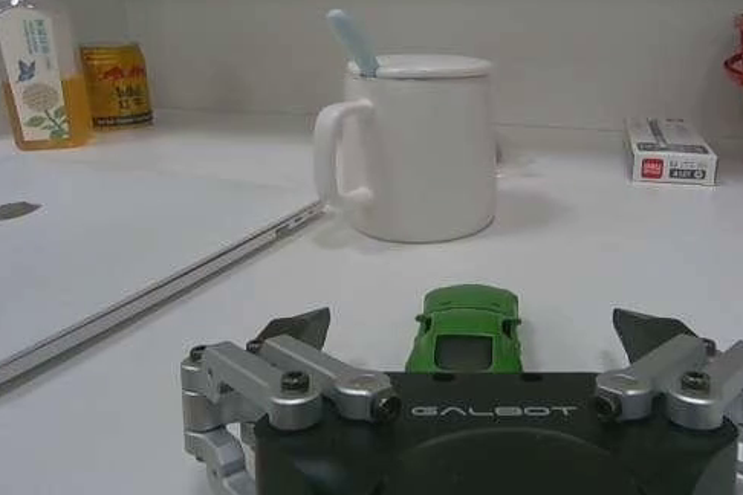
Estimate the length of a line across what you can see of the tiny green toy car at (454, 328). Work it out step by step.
True size ≈ 3.3 cm
Edge pixels: (419, 328), (515, 328)
Size in pixels = 515 − 419 = 96 px
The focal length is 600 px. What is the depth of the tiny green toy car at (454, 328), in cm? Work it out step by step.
Depth = focal length × true size / size in pixels = 600 × 3.3 / 96 = 20.6 cm
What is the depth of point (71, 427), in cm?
18.8
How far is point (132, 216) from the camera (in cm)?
33.8
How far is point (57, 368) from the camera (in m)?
0.218
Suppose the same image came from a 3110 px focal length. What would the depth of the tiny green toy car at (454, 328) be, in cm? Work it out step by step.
Depth = focal length × true size / size in pixels = 3110 × 3.3 / 96 = 106.9 cm
